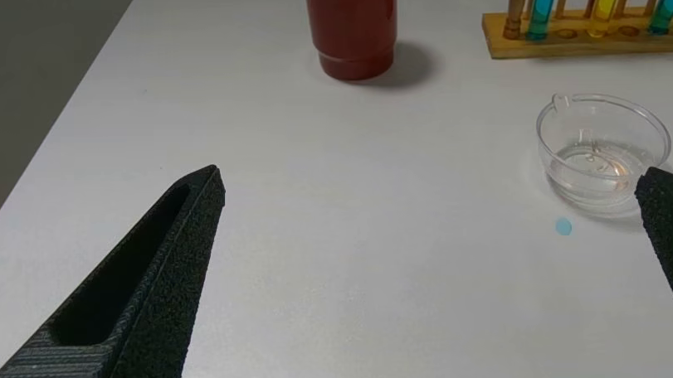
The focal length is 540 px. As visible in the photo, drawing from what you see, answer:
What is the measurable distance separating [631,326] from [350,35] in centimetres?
30.7

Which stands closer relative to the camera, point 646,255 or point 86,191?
point 646,255

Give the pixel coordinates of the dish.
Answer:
[550,144]

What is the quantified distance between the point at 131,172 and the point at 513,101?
12.40 inches

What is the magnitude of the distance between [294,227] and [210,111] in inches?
6.24

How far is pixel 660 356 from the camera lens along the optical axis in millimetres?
280

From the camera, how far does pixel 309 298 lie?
0.33 metres

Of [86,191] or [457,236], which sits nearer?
[457,236]

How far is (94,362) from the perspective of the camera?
76 mm

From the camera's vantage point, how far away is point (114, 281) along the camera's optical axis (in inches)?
3.54

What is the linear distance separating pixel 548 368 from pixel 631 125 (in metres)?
0.20

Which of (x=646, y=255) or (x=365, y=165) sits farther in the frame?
(x=365, y=165)

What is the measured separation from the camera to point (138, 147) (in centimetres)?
44.9

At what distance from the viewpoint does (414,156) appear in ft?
1.34

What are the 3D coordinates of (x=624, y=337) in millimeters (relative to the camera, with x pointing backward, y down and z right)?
(-290, 85, 165)

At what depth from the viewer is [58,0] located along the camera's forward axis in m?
0.72

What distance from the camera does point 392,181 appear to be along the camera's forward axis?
0.39 metres

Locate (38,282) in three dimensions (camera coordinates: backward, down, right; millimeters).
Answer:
(-365, 61, -192)
